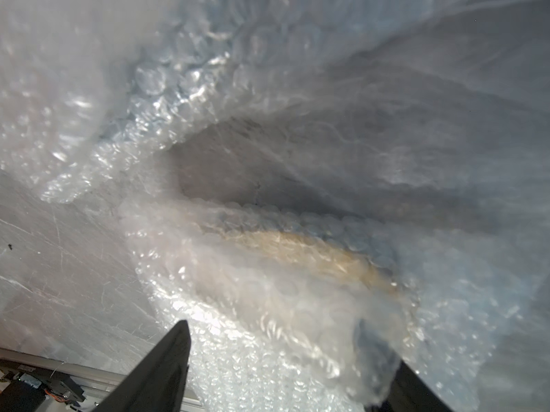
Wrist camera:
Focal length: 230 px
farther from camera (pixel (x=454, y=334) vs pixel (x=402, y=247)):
Pixel (x=454, y=334)
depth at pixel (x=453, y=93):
3.4 inches
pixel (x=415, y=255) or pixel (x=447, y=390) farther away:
Pixel (x=447, y=390)
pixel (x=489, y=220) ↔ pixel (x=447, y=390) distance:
5.4 inches
